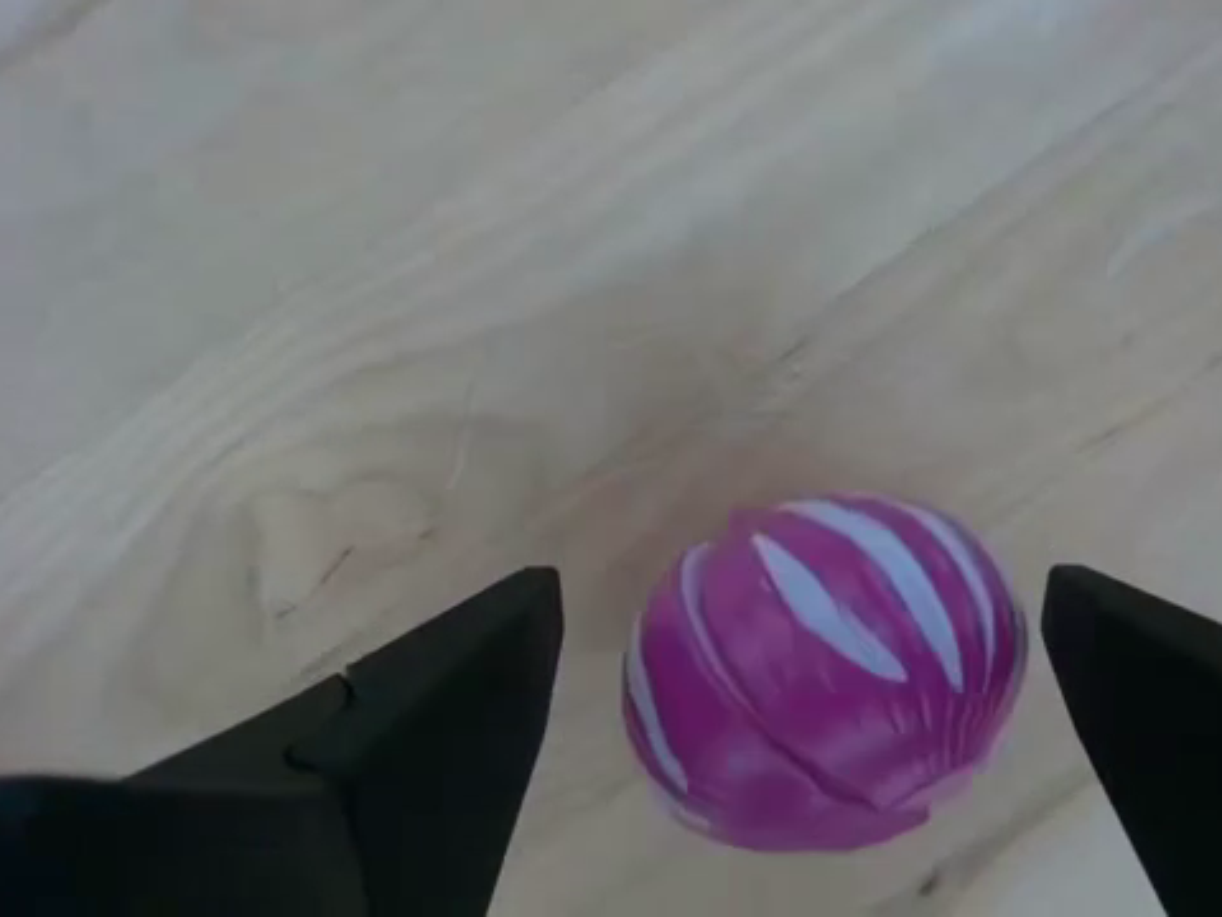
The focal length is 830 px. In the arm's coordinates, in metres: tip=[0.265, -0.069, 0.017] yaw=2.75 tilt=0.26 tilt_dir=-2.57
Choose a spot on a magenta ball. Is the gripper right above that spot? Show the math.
Magenta ball: at (823, 668)
Spot straight below the gripper: (811, 609)
Error right in the picture ≈ -0.004 m
Error up in the picture ≈ -0.001 m
Picture right, in the arm's axes = (cos(yaw), sin(yaw)) = (cos(2.75), sin(2.75)) = (-0.924, 0.382)
Picture up, in the arm's axes = (-sin(yaw), cos(yaw)) = (-0.382, -0.924)
Move = error right × picture right + error up × picture up = -0.004 × (-0.924, 0.382) + (-0.001) × (-0.382, -0.924) = (0.004, -0.001) m
Goal = tip + move = (0.265, -0.069) + (0.004, -0.001) = (0.269, -0.070) m
Length of the move = √(0.004² + (-0.001)²) = 0.004 m
Lined up (within 0.02 m)? 0.004 < 0.02, so yes
